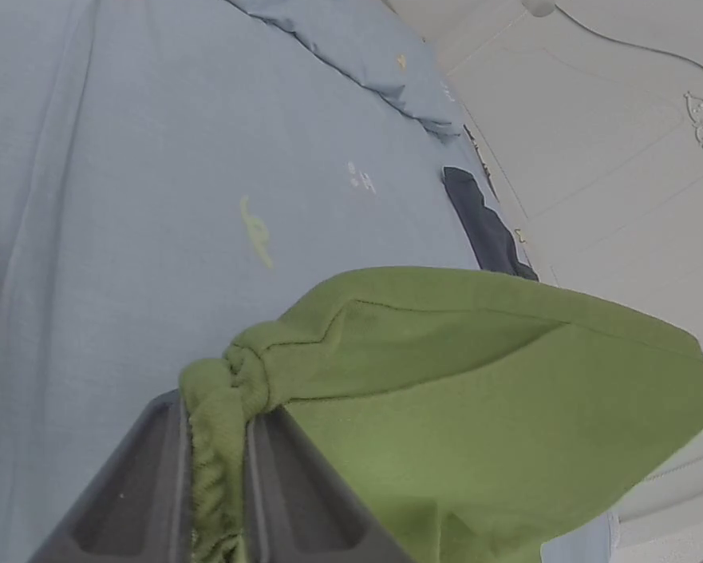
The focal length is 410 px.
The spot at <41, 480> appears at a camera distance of 4.5 inches.
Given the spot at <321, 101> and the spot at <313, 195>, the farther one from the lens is the spot at <321, 101>.
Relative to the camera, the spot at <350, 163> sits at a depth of 17.2 inches.
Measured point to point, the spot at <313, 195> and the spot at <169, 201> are 6.1 inches apart.
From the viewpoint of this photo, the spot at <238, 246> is 9.8 inches away.
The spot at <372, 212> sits 16.8 inches from the camera.
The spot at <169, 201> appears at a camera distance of 8.3 inches.
